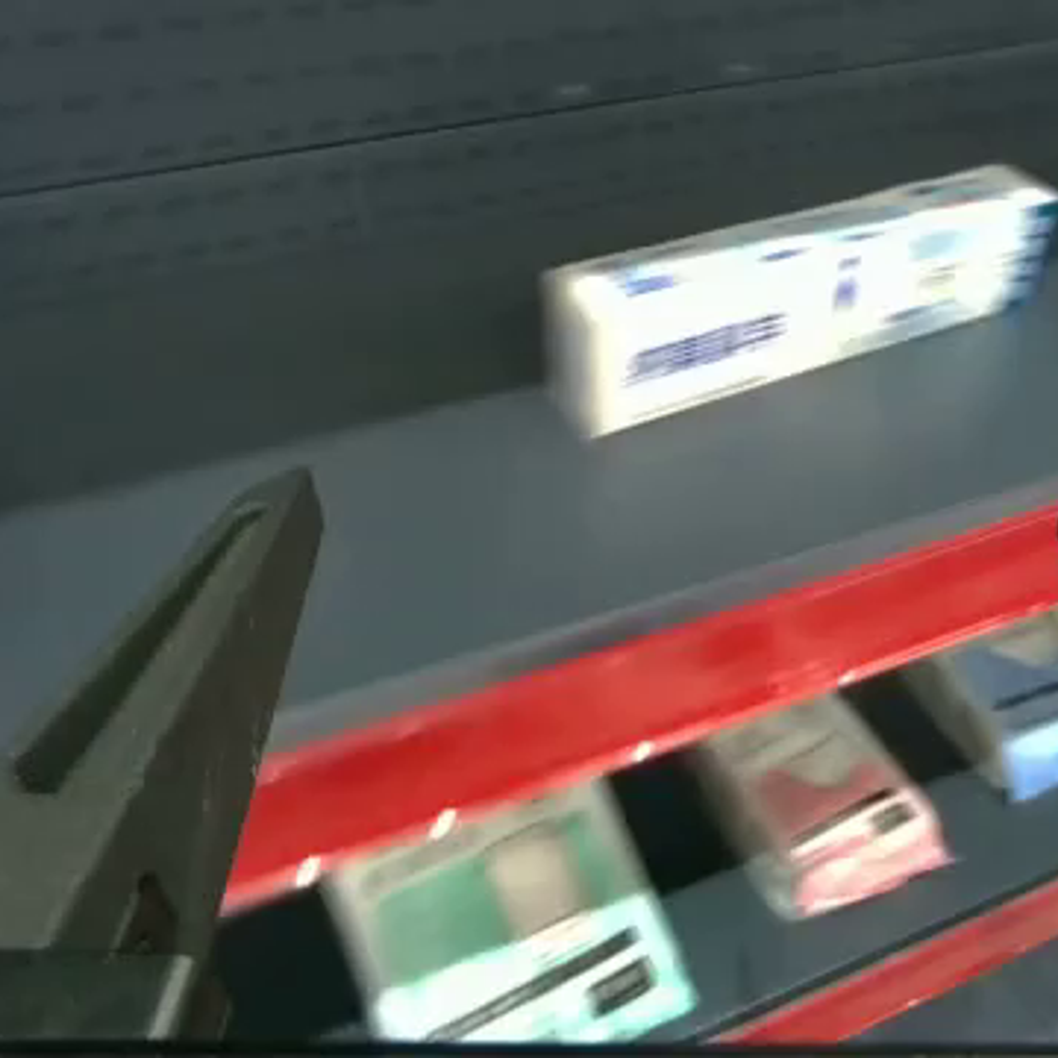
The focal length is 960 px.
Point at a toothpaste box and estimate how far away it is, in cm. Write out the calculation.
Pixel: (695, 318)
Endpoints: (789, 216), (823, 362)
Apparent size = √((823 - 789)² + (362 - 216)²) = 150 px
Real size ≈ 5.5 cm
Depth = focal length × real size / apparent size = 960 × 5.5 / 150 = 35.2 cm
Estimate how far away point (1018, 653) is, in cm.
72.4
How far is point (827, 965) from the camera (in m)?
0.604
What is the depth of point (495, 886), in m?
0.571
